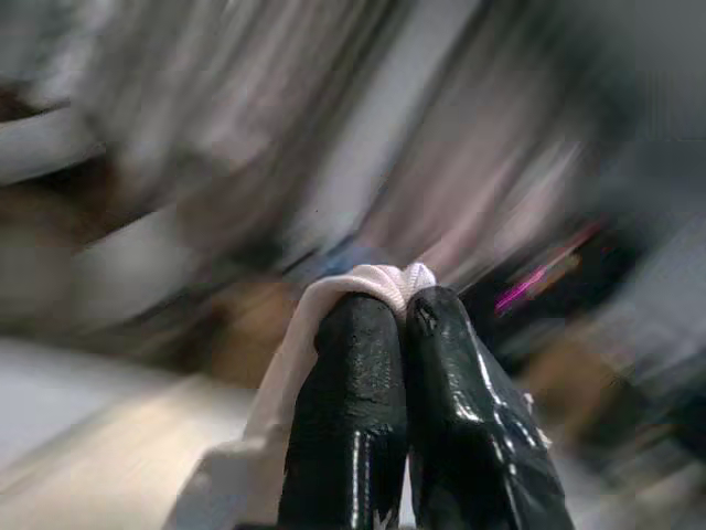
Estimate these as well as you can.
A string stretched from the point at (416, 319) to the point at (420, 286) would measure 12 mm.
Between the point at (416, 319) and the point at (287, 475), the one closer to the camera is the point at (287, 475).
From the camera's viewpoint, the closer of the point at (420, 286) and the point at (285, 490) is the point at (285, 490).
